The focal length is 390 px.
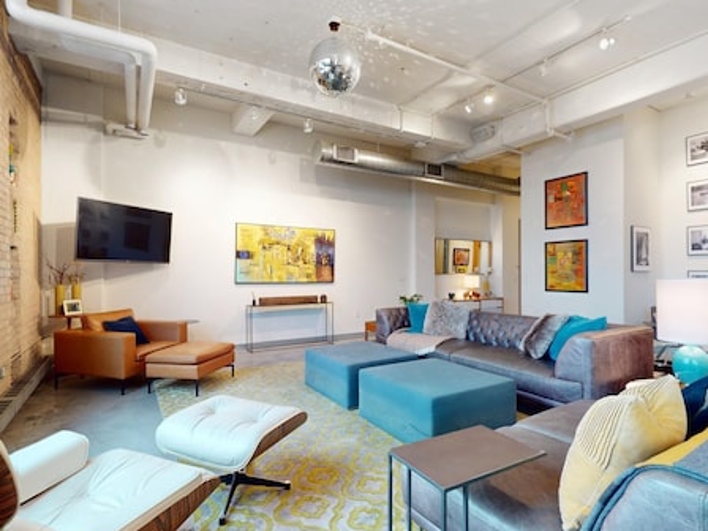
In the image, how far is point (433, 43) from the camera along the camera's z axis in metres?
4.11

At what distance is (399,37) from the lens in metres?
3.98

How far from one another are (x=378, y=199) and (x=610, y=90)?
3.80m

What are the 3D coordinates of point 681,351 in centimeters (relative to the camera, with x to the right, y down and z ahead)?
(197, 52, 238)

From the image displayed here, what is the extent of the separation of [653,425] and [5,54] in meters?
4.95

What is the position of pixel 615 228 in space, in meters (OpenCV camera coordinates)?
(3.43, -0.48, 5.21)

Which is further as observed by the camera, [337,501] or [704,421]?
[337,501]

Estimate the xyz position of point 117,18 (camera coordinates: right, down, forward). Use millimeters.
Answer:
(-2233, -2328, 3596)

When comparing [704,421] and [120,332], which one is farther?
[120,332]

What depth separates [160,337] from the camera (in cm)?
443

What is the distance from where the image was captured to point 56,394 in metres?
3.61

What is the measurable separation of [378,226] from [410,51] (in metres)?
3.73

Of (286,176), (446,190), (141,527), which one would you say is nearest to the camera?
(141,527)

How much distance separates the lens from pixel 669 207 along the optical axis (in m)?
5.57

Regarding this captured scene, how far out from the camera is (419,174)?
6834 mm

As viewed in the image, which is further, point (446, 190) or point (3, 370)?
point (446, 190)

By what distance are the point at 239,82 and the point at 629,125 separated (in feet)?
16.5

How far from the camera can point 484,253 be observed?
8.80 m

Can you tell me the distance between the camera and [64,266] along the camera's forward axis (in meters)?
4.64

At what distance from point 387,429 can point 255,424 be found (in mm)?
1130

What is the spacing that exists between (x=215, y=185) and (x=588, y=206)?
5.34 metres

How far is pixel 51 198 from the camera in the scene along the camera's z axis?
15.0ft

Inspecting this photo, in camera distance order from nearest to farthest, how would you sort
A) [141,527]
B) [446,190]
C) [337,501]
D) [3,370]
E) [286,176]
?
[141,527] → [337,501] → [3,370] → [286,176] → [446,190]
